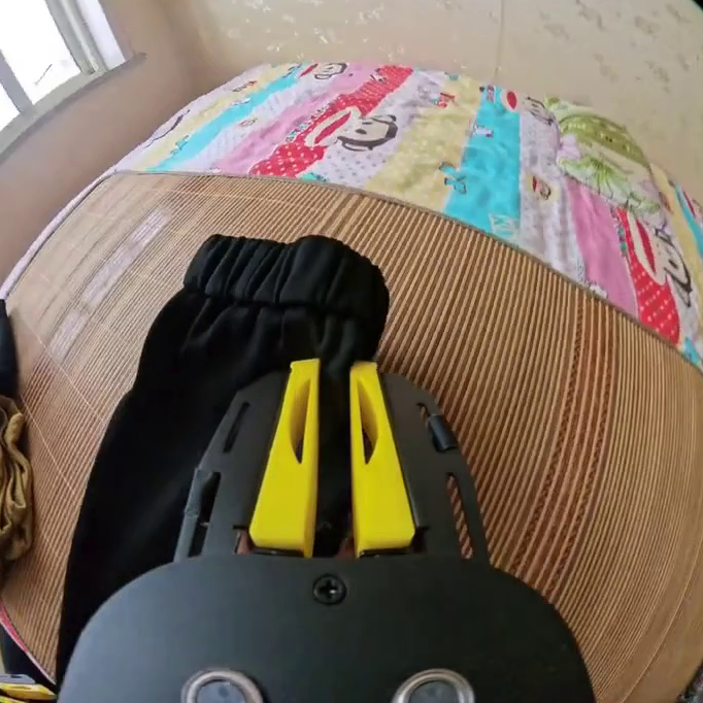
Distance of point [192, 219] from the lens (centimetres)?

36.5 cm or so.

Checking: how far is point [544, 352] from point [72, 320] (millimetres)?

~614 mm

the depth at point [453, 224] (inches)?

The depth is 12.9 in.

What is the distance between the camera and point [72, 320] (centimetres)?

Close to 30.6 cm.

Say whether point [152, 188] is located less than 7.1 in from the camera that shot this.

No

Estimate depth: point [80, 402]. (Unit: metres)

Estimated at 0.249 m.

